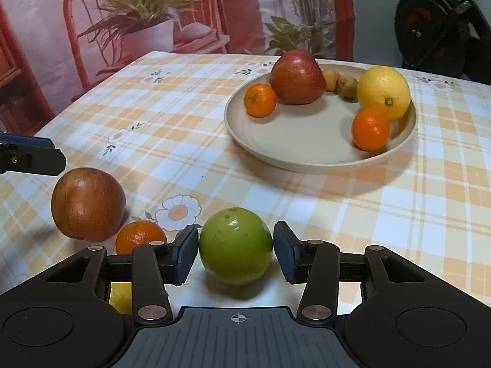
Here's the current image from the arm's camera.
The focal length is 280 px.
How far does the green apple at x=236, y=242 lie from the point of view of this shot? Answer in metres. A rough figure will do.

0.13

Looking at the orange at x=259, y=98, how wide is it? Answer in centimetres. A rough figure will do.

3

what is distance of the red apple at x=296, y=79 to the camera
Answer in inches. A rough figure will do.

11

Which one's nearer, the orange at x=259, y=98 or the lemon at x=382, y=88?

lemon

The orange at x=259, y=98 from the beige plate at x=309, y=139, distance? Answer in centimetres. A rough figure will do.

7

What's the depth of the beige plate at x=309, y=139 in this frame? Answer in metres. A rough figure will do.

0.26

